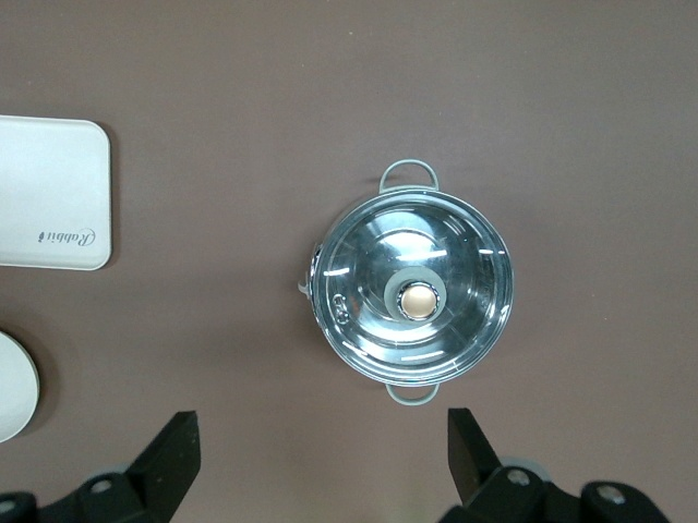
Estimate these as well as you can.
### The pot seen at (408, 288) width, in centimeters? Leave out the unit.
24.1

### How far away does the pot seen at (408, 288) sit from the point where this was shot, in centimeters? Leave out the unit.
45.8

